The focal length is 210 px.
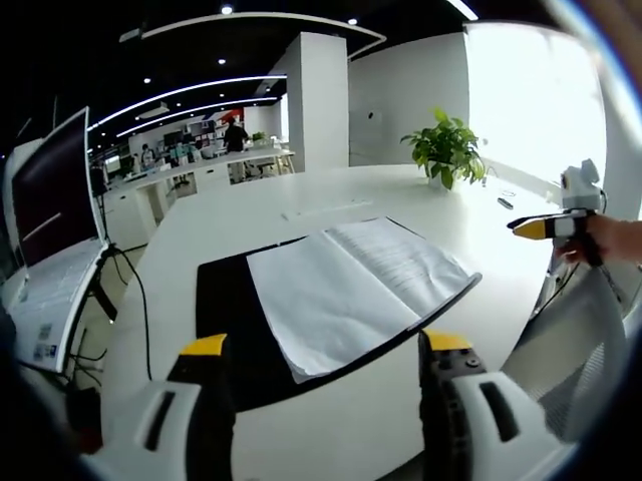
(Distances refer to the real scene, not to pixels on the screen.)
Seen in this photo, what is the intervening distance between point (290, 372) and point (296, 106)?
315.8 centimetres

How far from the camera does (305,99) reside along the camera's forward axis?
2392mm

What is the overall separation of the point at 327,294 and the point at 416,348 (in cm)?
15.6

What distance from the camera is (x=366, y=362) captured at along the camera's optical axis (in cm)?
21.9

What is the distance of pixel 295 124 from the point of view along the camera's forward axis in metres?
2.748

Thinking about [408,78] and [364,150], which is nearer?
[408,78]

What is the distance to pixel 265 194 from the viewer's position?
808 mm

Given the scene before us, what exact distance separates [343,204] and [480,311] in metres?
0.508

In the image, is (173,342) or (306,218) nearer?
(173,342)

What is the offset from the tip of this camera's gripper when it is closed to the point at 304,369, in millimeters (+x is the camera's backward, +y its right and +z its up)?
(-96, -26, -91)

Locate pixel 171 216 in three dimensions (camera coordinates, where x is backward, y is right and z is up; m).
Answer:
(-0.678, -0.606, 0.093)

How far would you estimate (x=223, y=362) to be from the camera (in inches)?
3.00

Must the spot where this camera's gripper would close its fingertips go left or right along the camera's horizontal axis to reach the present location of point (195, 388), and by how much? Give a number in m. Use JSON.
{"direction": "left", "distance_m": 0.051}

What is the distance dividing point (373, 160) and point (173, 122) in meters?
6.017

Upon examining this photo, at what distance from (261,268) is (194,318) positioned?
0.161 metres

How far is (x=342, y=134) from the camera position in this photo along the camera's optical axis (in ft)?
9.461

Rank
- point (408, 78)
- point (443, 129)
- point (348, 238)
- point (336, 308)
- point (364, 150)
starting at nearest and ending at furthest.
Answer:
point (336, 308)
point (348, 238)
point (443, 129)
point (408, 78)
point (364, 150)

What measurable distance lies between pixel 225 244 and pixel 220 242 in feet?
0.069

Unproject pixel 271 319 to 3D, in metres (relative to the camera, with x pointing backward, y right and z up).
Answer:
(-0.280, -0.074, -0.112)

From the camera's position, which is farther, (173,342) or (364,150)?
(364,150)

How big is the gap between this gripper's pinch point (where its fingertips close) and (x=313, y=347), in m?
0.144

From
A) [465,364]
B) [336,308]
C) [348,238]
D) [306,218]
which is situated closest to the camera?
[465,364]

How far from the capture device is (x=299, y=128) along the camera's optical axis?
8.746ft

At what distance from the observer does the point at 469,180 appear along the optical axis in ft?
2.673

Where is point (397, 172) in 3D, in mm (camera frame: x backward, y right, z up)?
(-1158, 440, 401)

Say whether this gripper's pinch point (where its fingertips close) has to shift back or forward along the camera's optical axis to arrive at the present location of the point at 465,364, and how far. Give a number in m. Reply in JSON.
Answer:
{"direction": "back", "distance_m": 0.054}

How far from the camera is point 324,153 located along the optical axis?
289.3 centimetres
